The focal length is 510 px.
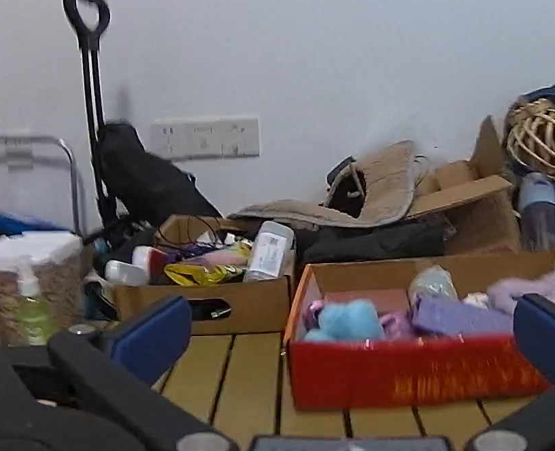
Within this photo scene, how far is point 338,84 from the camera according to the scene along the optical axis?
111.2 cm

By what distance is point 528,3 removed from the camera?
103.5 cm

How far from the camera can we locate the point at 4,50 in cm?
112.6

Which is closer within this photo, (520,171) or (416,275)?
(416,275)

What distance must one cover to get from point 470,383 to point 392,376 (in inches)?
2.70

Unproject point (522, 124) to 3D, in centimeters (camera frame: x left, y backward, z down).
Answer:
(-53.0, -99.6, -21.4)

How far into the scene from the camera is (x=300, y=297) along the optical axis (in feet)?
1.69

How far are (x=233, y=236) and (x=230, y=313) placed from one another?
0.843 feet

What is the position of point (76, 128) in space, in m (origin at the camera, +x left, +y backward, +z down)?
(0.499, -1.163, -0.225)

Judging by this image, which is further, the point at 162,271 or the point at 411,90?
the point at 411,90

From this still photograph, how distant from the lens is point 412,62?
109.0cm

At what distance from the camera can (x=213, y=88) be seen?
113.2 centimetres

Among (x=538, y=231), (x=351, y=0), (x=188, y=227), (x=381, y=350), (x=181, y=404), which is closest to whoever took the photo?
(x=381, y=350)

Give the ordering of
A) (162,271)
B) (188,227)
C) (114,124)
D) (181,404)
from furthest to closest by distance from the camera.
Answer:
1. (114,124)
2. (188,227)
3. (162,271)
4. (181,404)

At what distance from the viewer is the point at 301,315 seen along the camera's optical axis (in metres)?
0.49

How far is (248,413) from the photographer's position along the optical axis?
43.6cm

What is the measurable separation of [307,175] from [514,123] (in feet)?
1.59

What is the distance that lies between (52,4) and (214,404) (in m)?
1.08

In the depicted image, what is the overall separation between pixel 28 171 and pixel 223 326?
0.87 meters

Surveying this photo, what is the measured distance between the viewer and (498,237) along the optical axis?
761mm

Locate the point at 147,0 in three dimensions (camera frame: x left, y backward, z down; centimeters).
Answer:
(32.3, -109.1, -51.8)

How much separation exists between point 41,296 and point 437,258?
0.47 metres

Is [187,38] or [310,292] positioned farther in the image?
[187,38]
